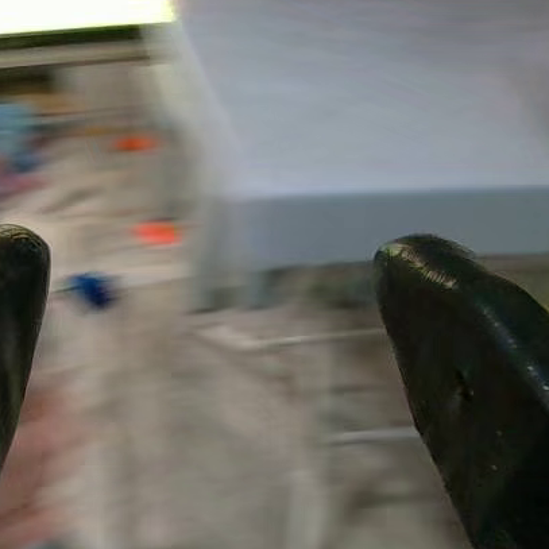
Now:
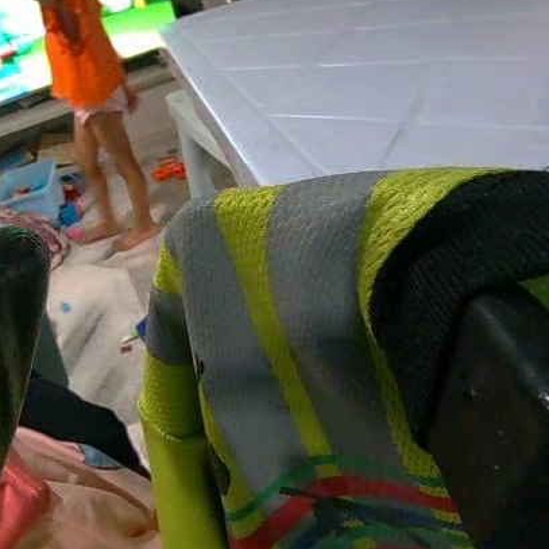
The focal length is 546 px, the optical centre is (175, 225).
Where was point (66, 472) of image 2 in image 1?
out of view
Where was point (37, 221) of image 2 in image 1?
out of view
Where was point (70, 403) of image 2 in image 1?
out of view
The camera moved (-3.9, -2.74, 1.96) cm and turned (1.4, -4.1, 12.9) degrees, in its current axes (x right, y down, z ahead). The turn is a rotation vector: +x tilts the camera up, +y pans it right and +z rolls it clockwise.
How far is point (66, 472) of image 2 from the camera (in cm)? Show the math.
Same point in image 1: out of view, so can't triangulate
Depth by eye ≈ 34.0 cm
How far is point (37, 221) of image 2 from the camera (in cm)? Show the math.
Same point in image 1: out of view, so can't triangulate
Depth by eye ≈ 174.8 cm
